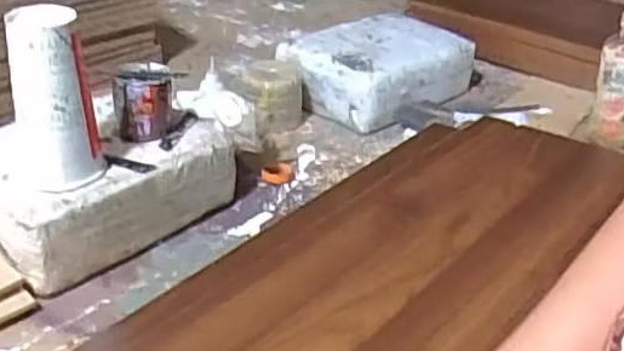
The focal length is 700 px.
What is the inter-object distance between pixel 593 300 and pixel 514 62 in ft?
3.254

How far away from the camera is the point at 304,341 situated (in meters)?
0.573

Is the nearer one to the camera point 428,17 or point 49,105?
point 49,105

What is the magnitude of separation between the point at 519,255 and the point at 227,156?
0.377 metres

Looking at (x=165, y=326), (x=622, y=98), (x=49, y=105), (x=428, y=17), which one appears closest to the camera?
(x=165, y=326)

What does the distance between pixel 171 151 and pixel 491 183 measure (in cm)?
37.2

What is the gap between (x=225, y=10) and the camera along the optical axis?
1.564 meters

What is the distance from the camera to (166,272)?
2.641 ft

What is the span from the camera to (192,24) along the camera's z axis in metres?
1.475

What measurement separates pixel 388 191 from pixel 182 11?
0.879 metres

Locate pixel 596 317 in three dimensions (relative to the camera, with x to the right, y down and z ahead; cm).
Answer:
(15.7, 7.8, 38.1)

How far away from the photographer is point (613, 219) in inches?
16.35

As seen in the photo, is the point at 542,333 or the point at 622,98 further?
the point at 622,98

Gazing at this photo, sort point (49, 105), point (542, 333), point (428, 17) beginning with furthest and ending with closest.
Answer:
point (428, 17) → point (49, 105) → point (542, 333)

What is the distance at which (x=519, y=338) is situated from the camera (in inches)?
15.56

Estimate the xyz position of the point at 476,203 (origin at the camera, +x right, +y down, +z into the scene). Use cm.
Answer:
(18.2, 3.1, 76.3)

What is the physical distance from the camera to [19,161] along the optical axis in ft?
2.399

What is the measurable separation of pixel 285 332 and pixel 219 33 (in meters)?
1.003

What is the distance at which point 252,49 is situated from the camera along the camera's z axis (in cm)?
139.9

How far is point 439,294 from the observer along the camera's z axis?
2.036 ft

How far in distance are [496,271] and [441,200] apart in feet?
0.462

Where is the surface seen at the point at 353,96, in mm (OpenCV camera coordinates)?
(65, -124, 1086)

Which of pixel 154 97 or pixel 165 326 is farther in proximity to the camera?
pixel 154 97
